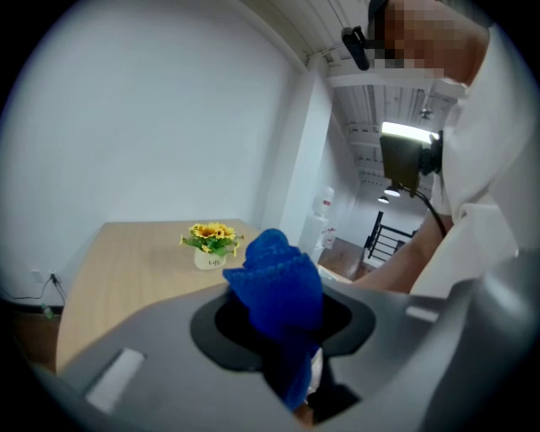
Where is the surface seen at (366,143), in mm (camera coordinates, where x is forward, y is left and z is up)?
(2120, -2006, 1479)

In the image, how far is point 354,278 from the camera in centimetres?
192.7

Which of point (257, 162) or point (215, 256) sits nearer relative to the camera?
point (215, 256)

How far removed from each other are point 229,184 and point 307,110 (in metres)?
0.98

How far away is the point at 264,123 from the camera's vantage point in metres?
0.94

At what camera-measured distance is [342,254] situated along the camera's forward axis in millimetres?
2812

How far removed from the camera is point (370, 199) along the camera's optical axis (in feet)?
12.75

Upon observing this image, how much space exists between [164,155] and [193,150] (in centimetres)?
18.3

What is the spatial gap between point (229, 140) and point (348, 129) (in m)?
2.56

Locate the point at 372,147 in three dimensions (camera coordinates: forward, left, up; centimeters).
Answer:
(220.9, -225.2, 148.7)

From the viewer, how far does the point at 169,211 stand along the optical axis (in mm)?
688

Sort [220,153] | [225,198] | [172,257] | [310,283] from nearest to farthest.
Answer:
[310,283] → [172,257] → [220,153] → [225,198]

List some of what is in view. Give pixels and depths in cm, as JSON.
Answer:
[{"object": "cloth", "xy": [278, 283], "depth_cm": 6.5}]

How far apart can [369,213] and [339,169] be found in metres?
2.79

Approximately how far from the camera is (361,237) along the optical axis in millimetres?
4094

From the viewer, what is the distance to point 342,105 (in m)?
1.63

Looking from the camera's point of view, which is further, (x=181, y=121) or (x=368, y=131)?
(x=368, y=131)

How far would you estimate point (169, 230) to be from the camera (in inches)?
23.81
